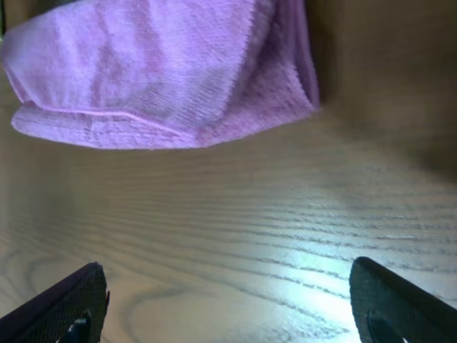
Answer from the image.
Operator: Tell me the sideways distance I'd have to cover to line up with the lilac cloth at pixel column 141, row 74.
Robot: From here, 5.4 centimetres left.
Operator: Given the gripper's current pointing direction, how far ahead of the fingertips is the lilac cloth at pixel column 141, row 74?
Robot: 13.8 centimetres along the approach axis.
